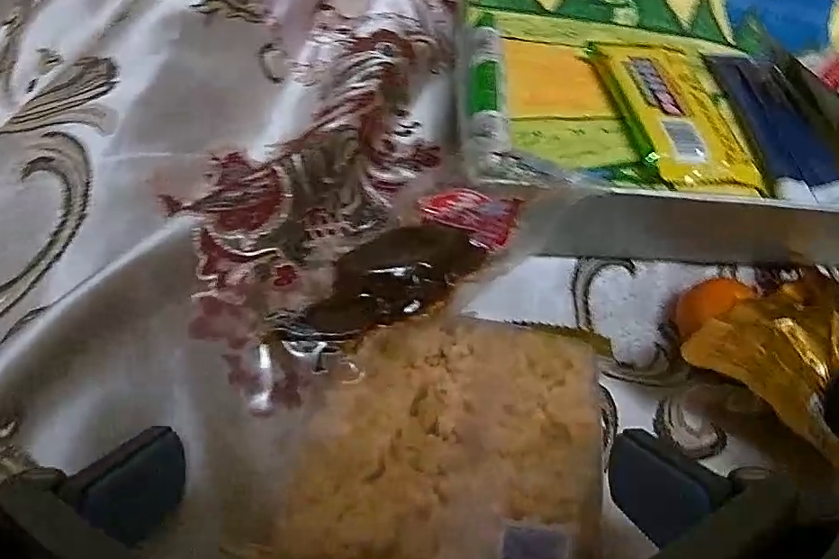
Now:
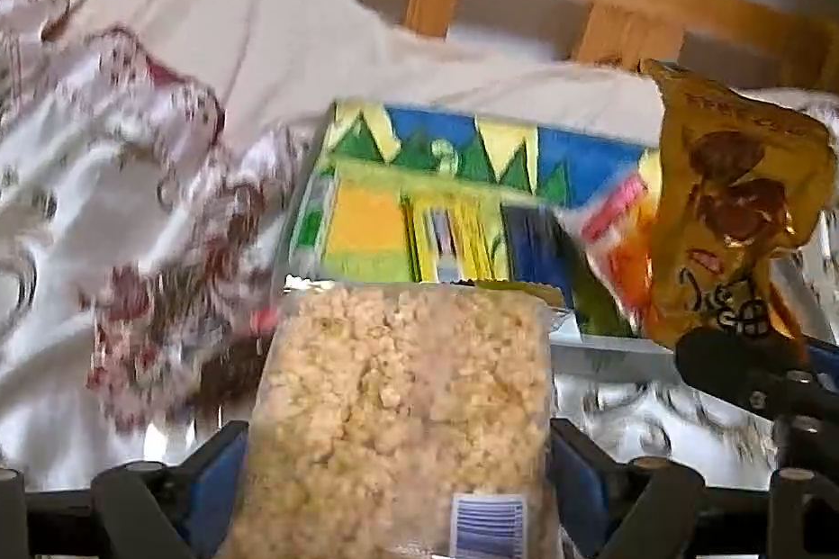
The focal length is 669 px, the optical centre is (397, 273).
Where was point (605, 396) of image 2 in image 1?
out of view
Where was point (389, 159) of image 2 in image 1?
[551, 10]
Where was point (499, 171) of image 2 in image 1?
[685, 20]
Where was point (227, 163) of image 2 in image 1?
[343, 27]
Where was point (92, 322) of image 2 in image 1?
[189, 231]
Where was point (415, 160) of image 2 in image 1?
[584, 10]
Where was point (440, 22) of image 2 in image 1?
out of view
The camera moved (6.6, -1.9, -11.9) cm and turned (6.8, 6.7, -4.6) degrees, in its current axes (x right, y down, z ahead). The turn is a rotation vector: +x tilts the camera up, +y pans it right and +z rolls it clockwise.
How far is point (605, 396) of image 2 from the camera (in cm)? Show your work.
In image 1: out of view, so can't triangulate
Depth: about 36.6 cm
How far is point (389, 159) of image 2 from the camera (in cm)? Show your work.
In image 1: (551, 10)
Lens distortion: too large to triangulate
Depth: about 52.5 cm
